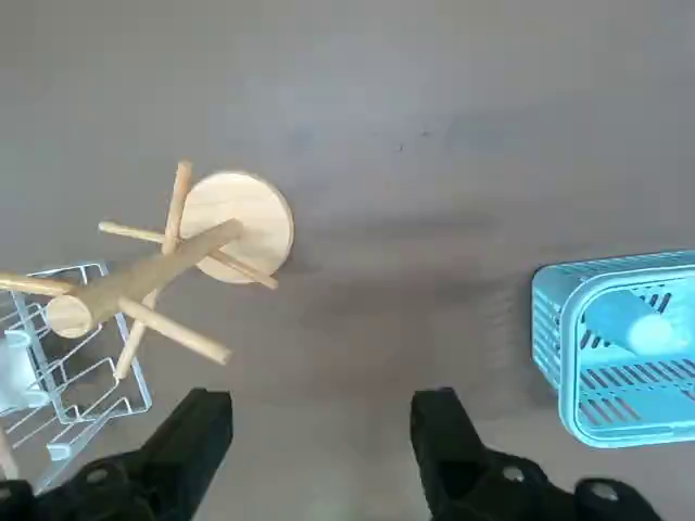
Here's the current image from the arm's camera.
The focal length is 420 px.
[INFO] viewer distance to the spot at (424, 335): 596 mm
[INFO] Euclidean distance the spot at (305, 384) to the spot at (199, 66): 448 mm
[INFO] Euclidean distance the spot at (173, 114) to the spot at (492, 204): 425 mm
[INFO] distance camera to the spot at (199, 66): 512 mm
